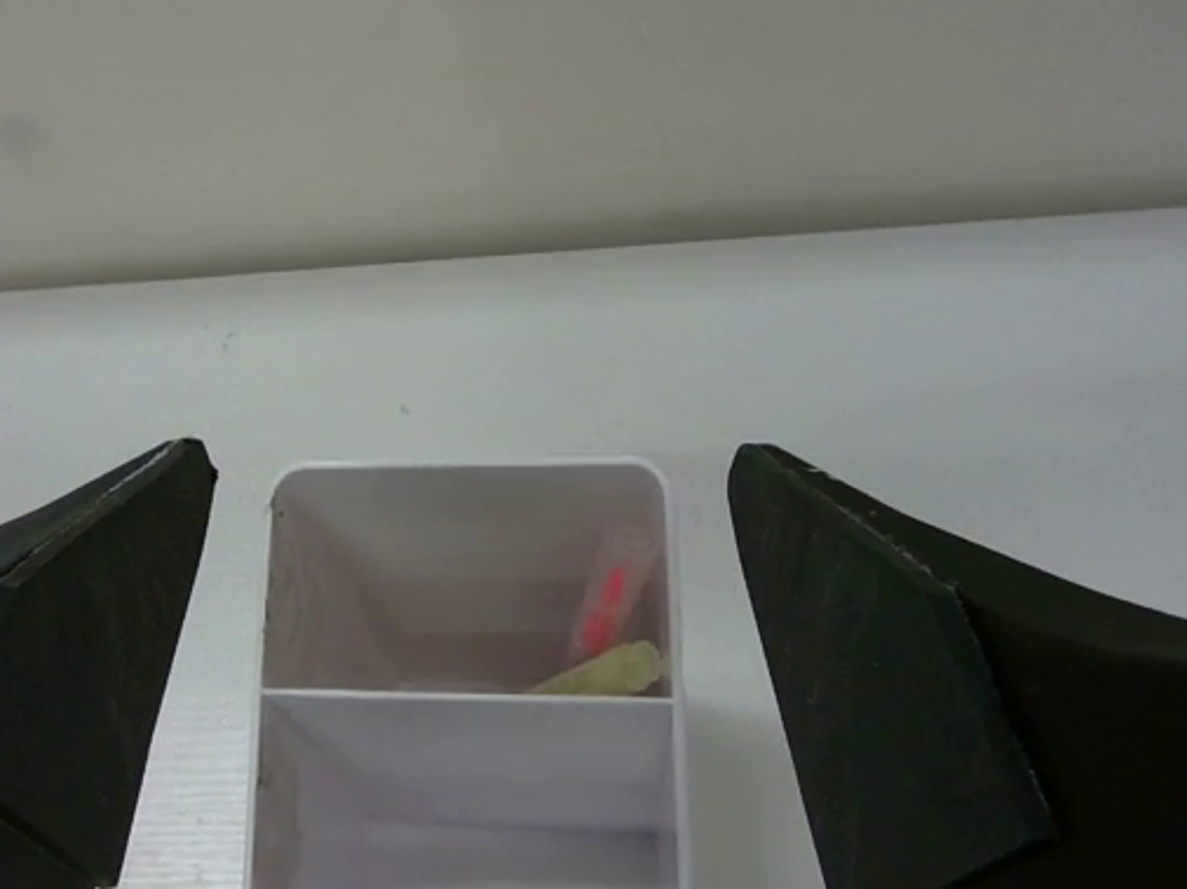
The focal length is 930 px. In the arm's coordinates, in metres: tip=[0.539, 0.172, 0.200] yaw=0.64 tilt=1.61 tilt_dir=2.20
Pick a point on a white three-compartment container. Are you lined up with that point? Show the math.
White three-compartment container: pixel (416, 777)
Spot straight below the gripper: (554, 812)
Gap right in the picture: about -0.033 m
Gap up in the picture: about -0.006 m (measured in the arm's xy plane; from this camera angle, the point appears above the landing spot)
Picture right, in the arm's axes = (cos(yaw), sin(yaw)) = (cos(0.64), sin(0.64)) = (0.802, 0.597)
Picture up, in the arm's axes = (-sin(yaw), cos(yaw)) = (-0.597, 0.802)
Move = gap right * picture right + gap up * picture up = -0.033 * (0.802, 0.597) + (-0.006) * (-0.597, 0.802) = (-0.023, -0.025) m
Goal = tip + move = (0.539, 0.172) + (-0.023, -0.025) = (0.516, 0.147) m
Distance to move = sqrt((-0.023)^2 + (-0.025)^2) = 0.034 m
Lined up (within 0.02 m)? 0.034 >= 0.02, so no
